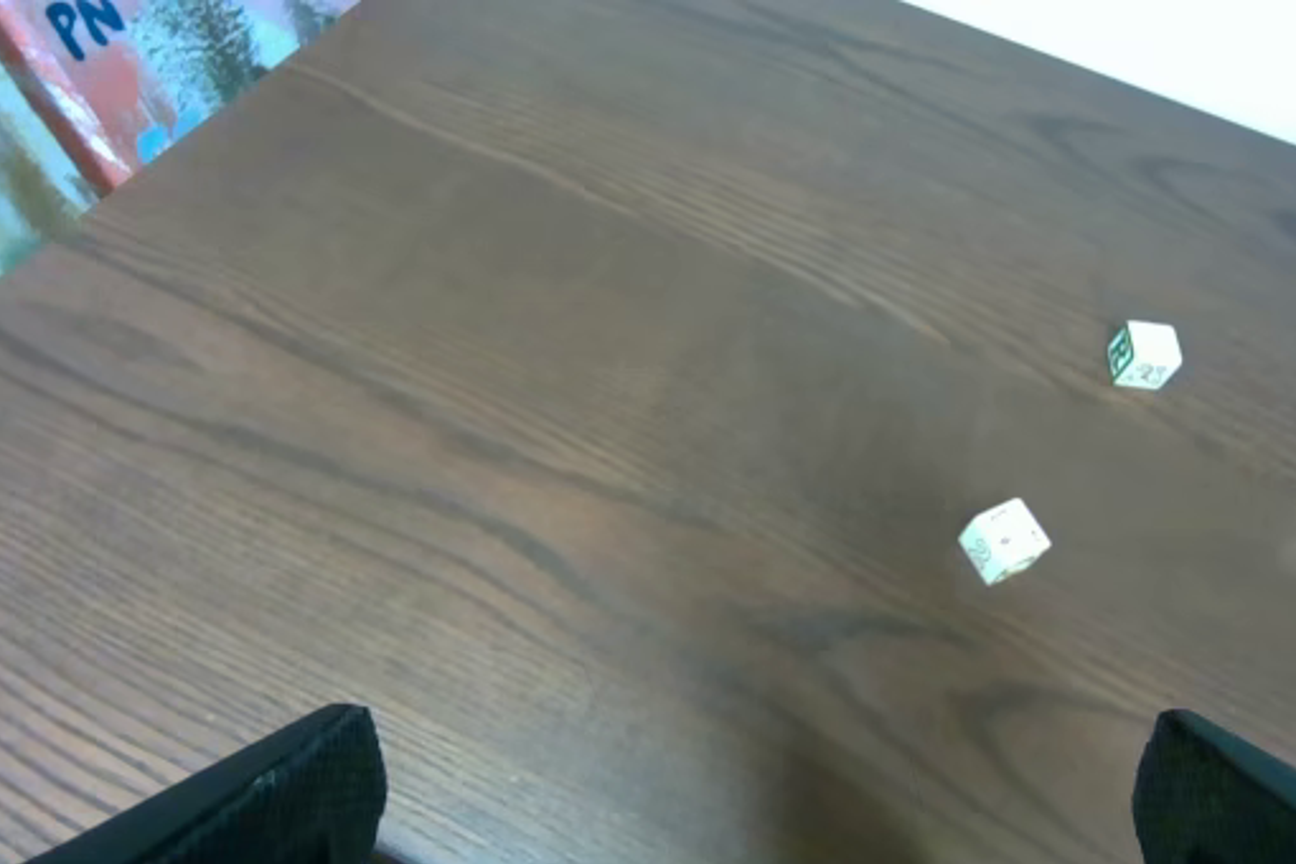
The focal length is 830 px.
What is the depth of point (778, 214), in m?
0.563
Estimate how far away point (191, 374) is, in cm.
44.9
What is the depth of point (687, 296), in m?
0.517
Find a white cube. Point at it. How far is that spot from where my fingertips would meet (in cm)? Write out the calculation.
Where the fingertips would meet: pixel (745, 749), depth ≈ 9.5 cm
White cube: pixel (1144, 351), depth ≈ 50.0 cm
Ahead = object depth - fingertip depth = 50.0 - 9.5 = 40.5 cm
Right of the fingertips ≈ 23.9 cm
Down from the fingertips ≈ -9.8 cm
Total distance = √(ahead² + right² + down²) = √(40.5² + 23.9² + (-9.8)²) = 48.0 cm
